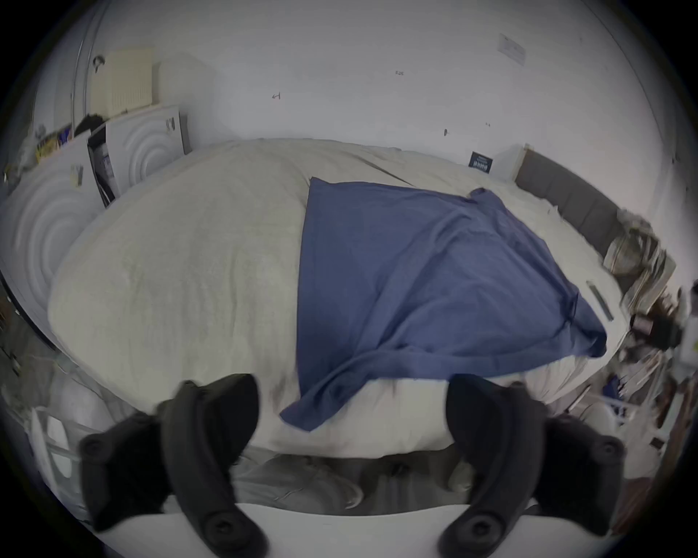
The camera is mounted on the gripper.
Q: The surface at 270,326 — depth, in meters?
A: 0.205 m
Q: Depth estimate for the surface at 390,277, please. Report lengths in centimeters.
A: 25.9 cm
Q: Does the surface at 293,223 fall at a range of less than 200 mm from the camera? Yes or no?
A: No
